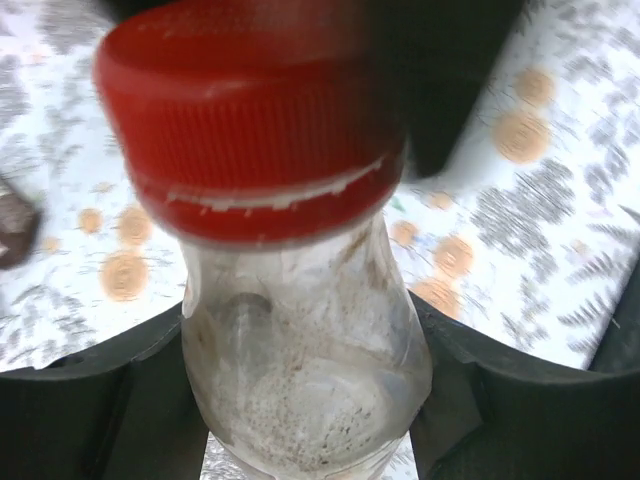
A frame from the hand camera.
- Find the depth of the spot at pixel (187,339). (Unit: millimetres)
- Depth: 89 mm.
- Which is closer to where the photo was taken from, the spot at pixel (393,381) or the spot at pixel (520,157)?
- That's the spot at pixel (393,381).
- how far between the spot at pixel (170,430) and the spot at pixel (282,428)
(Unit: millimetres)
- About 28 mm apart.
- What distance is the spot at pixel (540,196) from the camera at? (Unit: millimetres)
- Around 291 mm.
